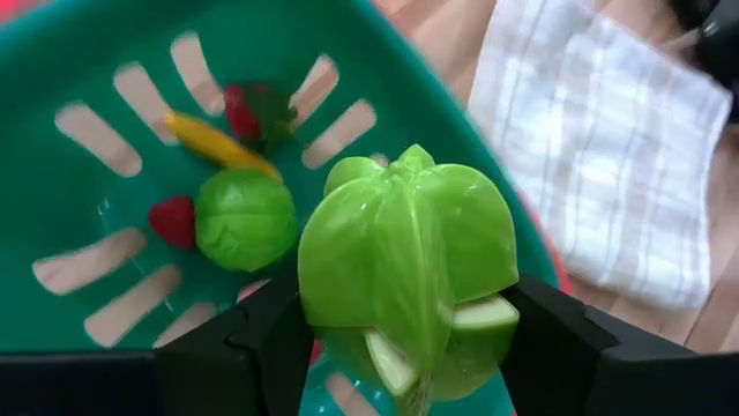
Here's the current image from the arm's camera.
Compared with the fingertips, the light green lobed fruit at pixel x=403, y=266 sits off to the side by 0.004m to the left.
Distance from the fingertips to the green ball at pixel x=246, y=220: 0.095m.
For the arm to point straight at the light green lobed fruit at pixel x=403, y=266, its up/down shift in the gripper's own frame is 0.020m up.
